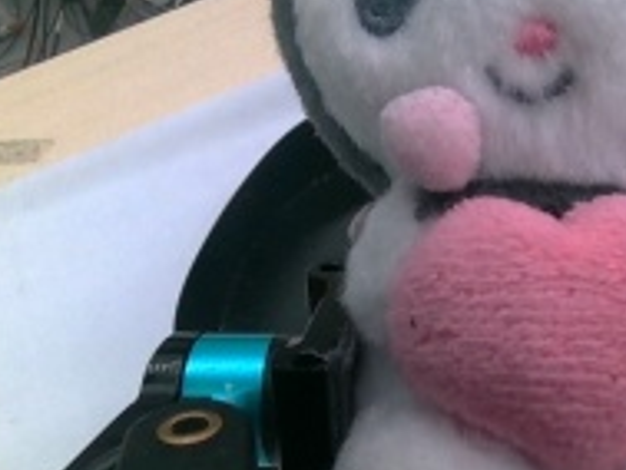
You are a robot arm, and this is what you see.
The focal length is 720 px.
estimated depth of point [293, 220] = 260 millimetres.
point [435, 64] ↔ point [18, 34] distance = 1491 millimetres.
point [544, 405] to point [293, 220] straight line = 201 millimetres.
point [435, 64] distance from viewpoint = 78 millimetres.
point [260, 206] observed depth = 249 millimetres.
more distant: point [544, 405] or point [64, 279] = Point [64, 279].
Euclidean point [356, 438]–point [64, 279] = 224 millimetres.
